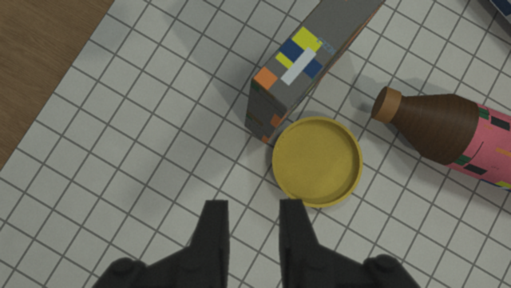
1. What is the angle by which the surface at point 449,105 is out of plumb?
54 degrees.
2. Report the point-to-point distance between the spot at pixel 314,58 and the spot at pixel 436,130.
0.163 meters.
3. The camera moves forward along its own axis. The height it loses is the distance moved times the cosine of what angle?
7 degrees.
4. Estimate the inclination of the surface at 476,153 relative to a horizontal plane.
36 degrees.
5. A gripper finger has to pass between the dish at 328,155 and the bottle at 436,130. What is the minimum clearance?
0.021 meters.
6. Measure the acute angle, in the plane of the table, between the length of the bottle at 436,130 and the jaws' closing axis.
22 degrees.
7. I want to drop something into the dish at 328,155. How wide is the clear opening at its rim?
0.075 meters.
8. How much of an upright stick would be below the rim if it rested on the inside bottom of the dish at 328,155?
0.010 meters.
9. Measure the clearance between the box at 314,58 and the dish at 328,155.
0.005 meters.
